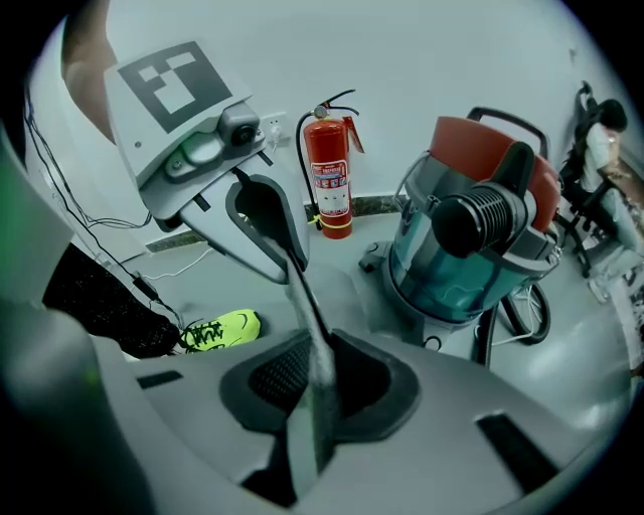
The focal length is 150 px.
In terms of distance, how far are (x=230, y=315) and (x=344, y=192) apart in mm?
524

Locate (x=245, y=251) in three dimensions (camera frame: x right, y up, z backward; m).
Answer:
(-0.055, 0.002, -0.101)

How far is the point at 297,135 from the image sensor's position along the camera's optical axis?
0.39m

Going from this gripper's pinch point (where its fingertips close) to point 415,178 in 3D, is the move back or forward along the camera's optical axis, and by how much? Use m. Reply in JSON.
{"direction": "forward", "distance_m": 0.098}

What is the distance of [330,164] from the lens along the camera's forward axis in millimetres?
398

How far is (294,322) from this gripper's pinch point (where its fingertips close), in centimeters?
35.5

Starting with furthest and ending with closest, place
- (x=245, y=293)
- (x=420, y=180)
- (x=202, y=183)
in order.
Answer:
(x=245, y=293)
(x=420, y=180)
(x=202, y=183)

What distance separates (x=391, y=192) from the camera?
60.4 centimetres

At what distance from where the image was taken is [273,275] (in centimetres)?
11.6

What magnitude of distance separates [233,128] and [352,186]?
58.7 cm

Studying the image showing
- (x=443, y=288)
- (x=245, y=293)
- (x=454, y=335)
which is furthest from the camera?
(x=245, y=293)

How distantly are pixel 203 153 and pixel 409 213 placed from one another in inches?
11.50

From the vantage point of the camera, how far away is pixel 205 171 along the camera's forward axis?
0.256ft

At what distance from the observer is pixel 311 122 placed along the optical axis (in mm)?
362

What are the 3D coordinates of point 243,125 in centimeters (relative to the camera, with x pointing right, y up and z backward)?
(-5.1, 8.2, -7.2)

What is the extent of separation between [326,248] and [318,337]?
0.49m

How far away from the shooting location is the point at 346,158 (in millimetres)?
400

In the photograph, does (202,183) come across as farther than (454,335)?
No

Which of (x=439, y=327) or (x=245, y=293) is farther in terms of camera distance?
(x=245, y=293)

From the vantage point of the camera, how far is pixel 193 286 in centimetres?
53.8

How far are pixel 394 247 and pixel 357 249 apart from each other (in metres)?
0.22

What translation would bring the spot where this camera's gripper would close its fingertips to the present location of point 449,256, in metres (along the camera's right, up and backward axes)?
(0.200, 0.049, -0.085)

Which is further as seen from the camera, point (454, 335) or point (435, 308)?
point (454, 335)

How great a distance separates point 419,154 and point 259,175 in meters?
0.65

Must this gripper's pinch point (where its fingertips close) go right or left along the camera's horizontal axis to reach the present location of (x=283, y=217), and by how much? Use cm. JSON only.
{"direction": "left", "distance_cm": 2.8}

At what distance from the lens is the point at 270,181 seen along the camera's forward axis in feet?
0.38

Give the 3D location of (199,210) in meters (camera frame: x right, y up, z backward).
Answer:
(-0.080, 0.029, -0.081)
